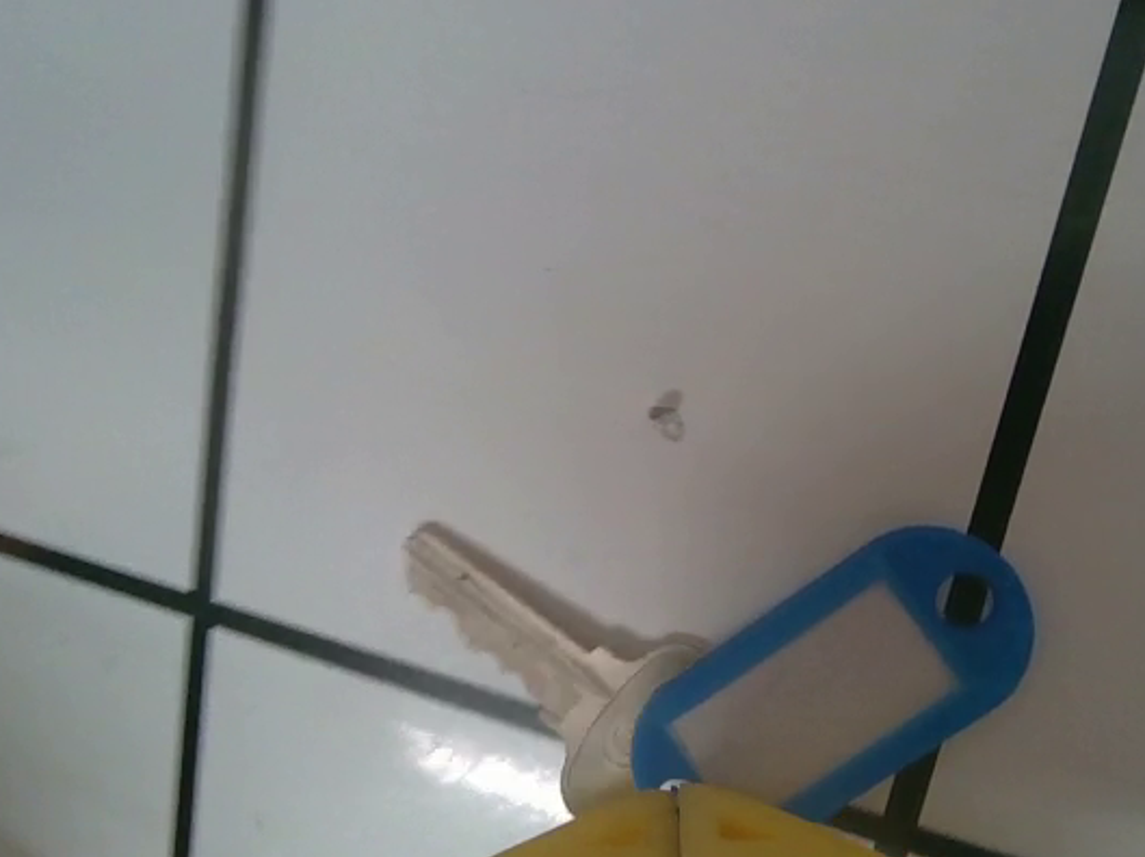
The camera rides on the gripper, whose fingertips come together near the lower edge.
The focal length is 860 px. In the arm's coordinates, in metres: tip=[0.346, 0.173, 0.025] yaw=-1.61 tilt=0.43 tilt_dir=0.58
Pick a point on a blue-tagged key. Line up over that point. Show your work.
Blue-tagged key: pixel (856, 678)
Going straight down, the gripper lands at: (700, 793)
Offset right in the image ≈ 0.018 m
Offset up in the image ≈ 0.016 m
Image right, in the arm's axes = (cos(yaw), sin(yaw)) = (cos(-1.61), sin(-1.61)) = (-0.039, -0.999)
Image up, in the arm's axes = (-sin(yaw), cos(yaw)) = (0.999, -0.039)
Move = offset right * image right + offset up * image up = 0.018 * (-0.039, -0.999) + 0.016 * (0.999, -0.039) = (0.015, -0.019) m
Target = tip + move = (0.346, 0.173) + (0.015, -0.019) = (0.361, 0.154) m
Distance to move = sqrt(0.015^2 + (-0.019)^2) = 0.024 m
Already lined up (within 0.02 m)? 0.024 >= 0.02, so no
